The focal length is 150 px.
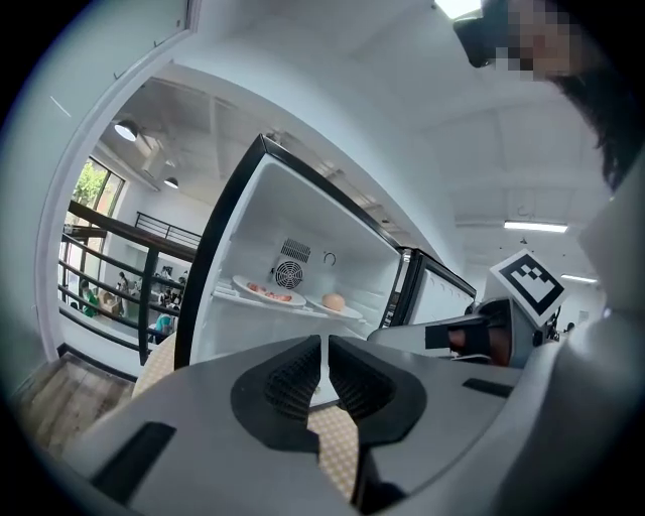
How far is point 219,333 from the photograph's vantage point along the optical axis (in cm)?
32.9

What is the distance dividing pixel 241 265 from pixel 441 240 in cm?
353.0

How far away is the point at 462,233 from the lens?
3322 mm

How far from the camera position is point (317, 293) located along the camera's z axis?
49.3 cm

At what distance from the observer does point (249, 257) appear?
14.41 inches

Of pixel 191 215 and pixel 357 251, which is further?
pixel 191 215

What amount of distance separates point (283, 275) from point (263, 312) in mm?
122

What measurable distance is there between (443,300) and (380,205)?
1.700 m

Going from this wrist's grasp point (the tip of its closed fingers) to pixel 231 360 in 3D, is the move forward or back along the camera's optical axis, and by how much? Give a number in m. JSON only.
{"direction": "back", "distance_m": 0.047}

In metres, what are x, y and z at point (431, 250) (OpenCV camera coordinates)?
(2.076, -0.152, 2.564)

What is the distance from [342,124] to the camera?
1.177m

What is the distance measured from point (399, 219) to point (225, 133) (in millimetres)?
4024

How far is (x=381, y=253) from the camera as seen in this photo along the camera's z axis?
38.6cm

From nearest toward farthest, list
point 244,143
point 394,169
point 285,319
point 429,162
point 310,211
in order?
point 310,211
point 285,319
point 394,169
point 429,162
point 244,143

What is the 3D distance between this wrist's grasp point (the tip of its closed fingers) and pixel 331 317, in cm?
21.6

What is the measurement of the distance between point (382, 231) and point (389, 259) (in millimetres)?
100

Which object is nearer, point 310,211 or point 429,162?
point 310,211

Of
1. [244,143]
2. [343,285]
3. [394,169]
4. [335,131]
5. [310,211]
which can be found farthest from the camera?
[244,143]

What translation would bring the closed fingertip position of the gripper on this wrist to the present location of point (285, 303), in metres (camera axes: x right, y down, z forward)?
(-0.074, 0.027, 0.147)

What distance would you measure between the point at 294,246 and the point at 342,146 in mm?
1267

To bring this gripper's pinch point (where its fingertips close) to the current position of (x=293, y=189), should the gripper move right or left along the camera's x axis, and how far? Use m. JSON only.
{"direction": "left", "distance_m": 0.056}

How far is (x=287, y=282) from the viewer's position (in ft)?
1.376

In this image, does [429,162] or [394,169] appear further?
[429,162]

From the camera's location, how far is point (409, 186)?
6.032 ft

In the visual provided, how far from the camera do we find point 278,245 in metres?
0.407

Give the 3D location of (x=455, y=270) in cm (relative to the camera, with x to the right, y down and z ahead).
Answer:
(371.3, 34.7, 351.7)

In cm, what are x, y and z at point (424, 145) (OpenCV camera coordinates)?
(172.5, -192.8, 196.0)
